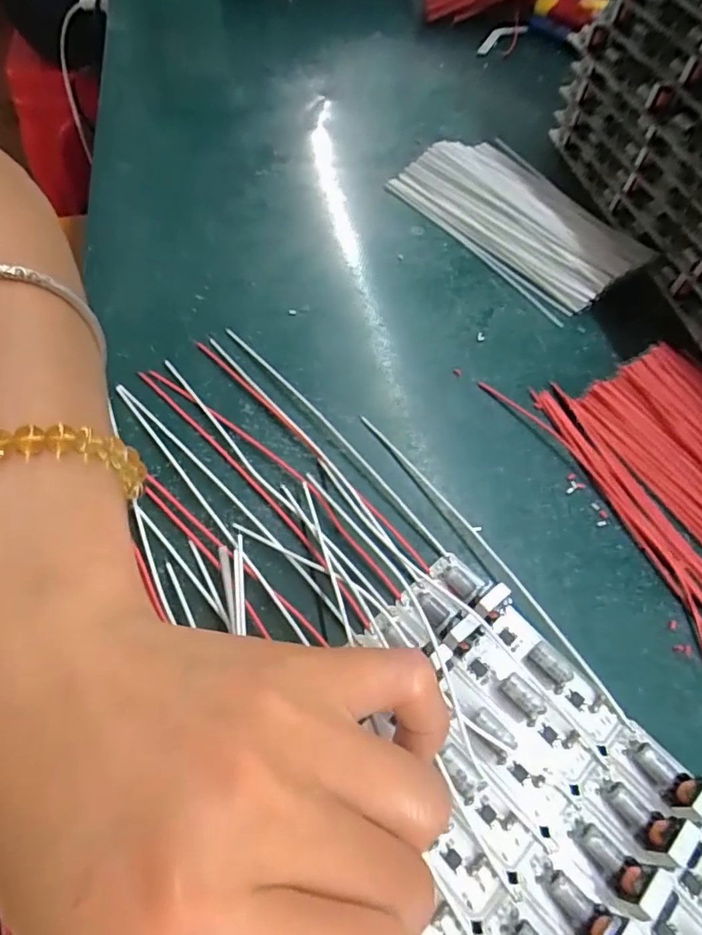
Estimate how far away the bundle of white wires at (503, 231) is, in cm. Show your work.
Edges: (428, 147), (606, 289)
Actual size: about 12.4 cm
Size in the image = sqrt((606 - 428)^2 + (289 - 147)^2) = 228 px
Focal length: about 530 px
Depth = focal length * actual size / size in the image = 530 * 12.4 / 228 = 28.8 cm
